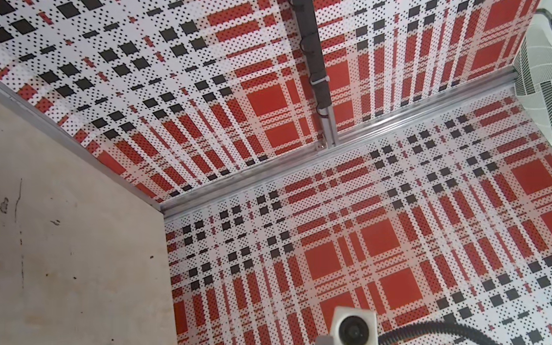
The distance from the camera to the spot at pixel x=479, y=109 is 0.82 m.
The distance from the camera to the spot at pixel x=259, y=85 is 0.70 m.
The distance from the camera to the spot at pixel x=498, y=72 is 0.82 m.
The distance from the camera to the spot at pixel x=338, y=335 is 0.17 m.
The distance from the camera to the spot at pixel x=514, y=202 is 0.70 m.
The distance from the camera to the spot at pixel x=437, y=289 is 0.67 m.
